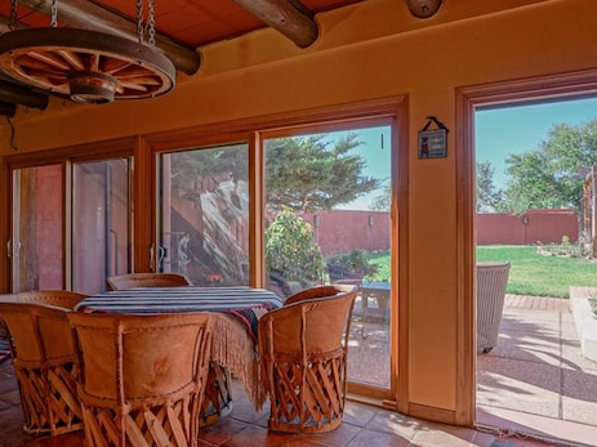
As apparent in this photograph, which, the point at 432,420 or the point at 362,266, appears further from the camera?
the point at 362,266

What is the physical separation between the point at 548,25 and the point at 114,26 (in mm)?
2849

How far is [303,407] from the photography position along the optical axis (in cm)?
248

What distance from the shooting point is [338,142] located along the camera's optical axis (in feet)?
10.8

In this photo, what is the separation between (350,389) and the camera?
10.2ft

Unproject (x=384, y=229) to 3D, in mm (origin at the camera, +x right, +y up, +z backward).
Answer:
(624, -48, -3068)

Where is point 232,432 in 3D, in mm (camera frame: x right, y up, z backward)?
(-393, -1256, -2569)

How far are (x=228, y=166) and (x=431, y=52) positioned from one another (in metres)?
1.92

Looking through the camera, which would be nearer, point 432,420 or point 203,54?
point 432,420

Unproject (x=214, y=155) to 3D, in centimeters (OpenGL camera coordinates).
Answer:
(-75, 61, -392)

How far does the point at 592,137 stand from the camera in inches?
122

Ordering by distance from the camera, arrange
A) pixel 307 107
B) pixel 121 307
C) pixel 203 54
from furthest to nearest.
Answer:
pixel 203 54, pixel 307 107, pixel 121 307

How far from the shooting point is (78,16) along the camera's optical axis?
116 inches

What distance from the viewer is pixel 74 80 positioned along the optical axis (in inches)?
77.6

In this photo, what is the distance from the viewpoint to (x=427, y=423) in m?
2.65

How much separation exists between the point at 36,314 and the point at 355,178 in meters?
2.21

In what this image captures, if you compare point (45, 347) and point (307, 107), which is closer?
point (45, 347)

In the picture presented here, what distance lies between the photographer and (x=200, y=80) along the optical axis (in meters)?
3.89

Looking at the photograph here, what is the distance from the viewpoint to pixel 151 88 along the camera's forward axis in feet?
7.47

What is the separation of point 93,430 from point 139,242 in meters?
2.53

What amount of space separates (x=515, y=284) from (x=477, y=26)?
2.73 metres

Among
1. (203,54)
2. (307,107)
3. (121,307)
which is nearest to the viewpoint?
(121,307)

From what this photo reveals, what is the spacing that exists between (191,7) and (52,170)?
11.0ft
